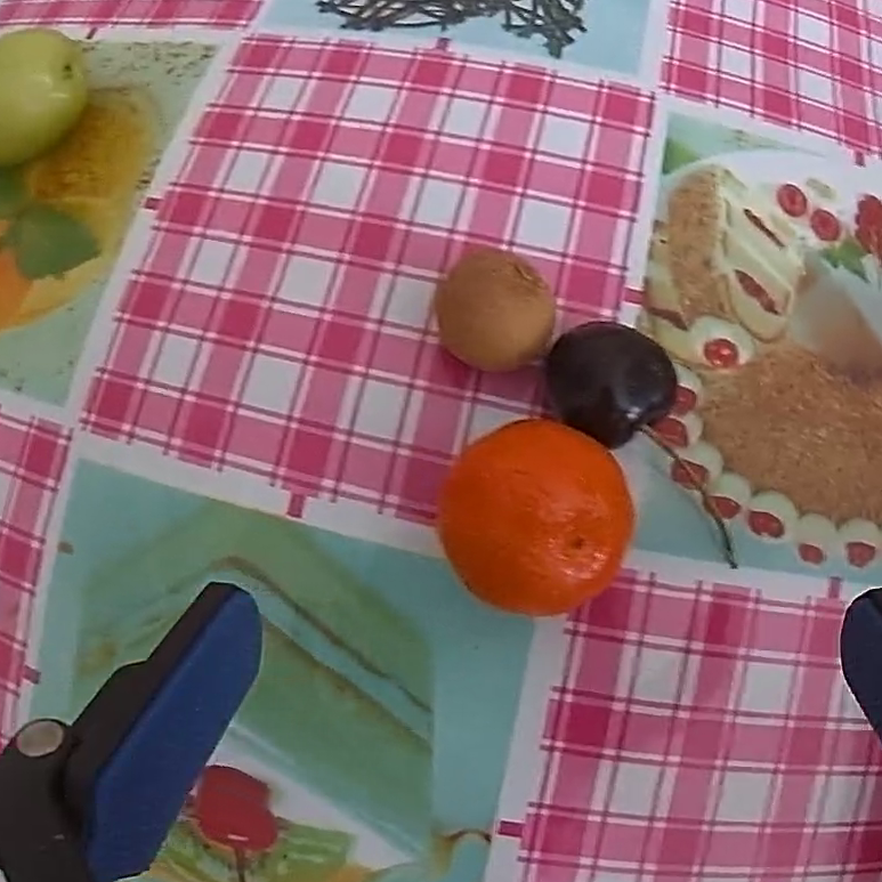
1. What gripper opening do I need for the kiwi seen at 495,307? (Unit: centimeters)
2.6 centimeters
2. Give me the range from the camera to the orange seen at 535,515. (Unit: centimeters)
11.7 centimeters
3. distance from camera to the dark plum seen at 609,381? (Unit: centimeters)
13.6 centimeters
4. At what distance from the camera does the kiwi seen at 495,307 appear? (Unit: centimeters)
13.6 centimeters
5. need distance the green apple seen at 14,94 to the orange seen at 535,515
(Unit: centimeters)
16.9 centimeters
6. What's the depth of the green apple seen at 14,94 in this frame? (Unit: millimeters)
133 millimeters
